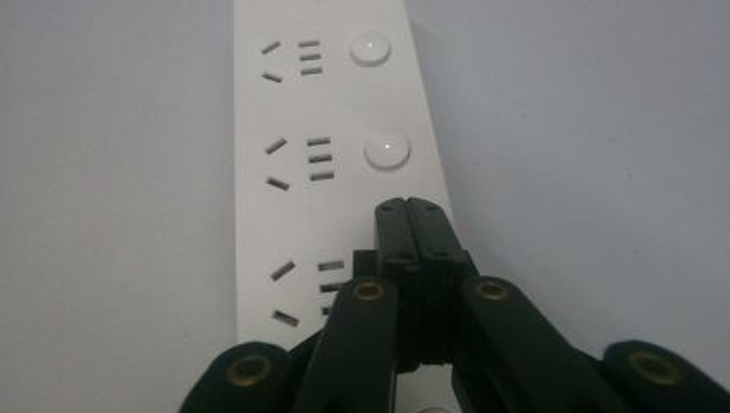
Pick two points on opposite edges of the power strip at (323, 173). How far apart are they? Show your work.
Actual size ≈ 6.5 cm
Opposite edges: (237, 174), (442, 172)
Size in the image = √((442 − 237)² + (174 − 172)²) = 205 px
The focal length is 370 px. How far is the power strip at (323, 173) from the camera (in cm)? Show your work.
Depth = focal length × actual size / size in the image = 370 × 6.5 / 205 = 11.7 cm
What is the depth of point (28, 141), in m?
0.16
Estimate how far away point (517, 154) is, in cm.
15.4
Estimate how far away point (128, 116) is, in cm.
16.6
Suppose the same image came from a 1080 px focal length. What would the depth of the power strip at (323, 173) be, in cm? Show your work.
Depth = focal length × actual size / size in the image = 1080 × 6.5 / 205 = 34.2 cm
